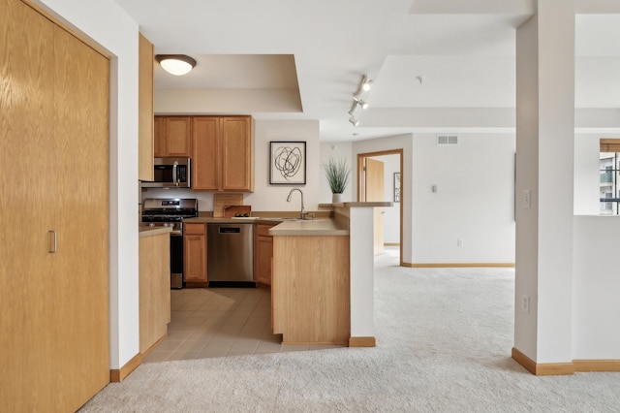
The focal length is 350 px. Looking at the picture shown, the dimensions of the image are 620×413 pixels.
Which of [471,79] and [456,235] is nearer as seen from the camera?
[471,79]

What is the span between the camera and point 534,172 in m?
2.18

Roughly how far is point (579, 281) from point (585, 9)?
1689mm

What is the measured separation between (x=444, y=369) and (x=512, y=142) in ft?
15.6

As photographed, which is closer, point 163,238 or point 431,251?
point 163,238

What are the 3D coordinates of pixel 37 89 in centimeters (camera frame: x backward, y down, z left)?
(-151, -50, 117)

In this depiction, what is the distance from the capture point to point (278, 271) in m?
2.62

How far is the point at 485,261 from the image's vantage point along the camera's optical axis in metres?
5.76

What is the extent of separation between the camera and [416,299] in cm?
387

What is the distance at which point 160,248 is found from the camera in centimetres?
267

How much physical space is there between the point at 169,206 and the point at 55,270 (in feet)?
11.0

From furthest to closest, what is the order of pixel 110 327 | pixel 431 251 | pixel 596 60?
pixel 431 251, pixel 596 60, pixel 110 327

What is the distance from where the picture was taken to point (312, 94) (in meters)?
3.76

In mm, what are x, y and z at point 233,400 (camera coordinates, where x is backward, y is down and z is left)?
(-1859, 1023, 400)

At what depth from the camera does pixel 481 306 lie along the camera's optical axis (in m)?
3.55

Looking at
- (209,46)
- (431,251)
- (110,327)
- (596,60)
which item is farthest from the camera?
(431,251)

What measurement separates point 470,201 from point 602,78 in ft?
7.72

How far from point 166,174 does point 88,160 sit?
285cm

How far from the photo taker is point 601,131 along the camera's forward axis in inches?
215

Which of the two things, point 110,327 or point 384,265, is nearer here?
point 110,327

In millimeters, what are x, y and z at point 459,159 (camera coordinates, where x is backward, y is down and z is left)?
(-5781, -769, -2451)

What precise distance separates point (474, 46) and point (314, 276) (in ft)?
6.74

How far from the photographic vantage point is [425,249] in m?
5.78
